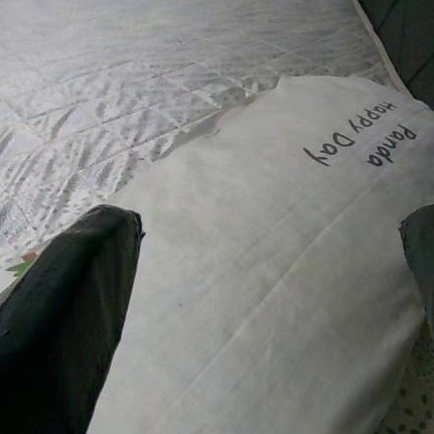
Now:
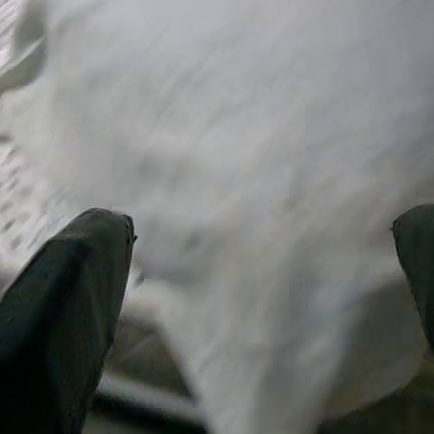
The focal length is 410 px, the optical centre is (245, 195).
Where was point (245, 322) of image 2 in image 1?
out of view
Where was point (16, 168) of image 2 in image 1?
out of view
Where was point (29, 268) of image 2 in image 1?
on the gripper
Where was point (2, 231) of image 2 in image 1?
out of view
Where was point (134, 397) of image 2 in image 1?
out of view
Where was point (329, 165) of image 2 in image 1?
out of view
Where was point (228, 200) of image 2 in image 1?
out of view
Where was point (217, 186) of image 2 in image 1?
out of view
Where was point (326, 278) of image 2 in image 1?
out of view
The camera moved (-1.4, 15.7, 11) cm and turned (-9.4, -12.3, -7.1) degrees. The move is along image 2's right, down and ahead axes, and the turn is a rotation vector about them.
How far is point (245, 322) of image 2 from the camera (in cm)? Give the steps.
Match in image 1: out of view, so can't triangulate
Depth ≈ 14.1 cm
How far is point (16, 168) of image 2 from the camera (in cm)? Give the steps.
Match in image 1: out of view, so can't triangulate
Depth ≈ 31.6 cm
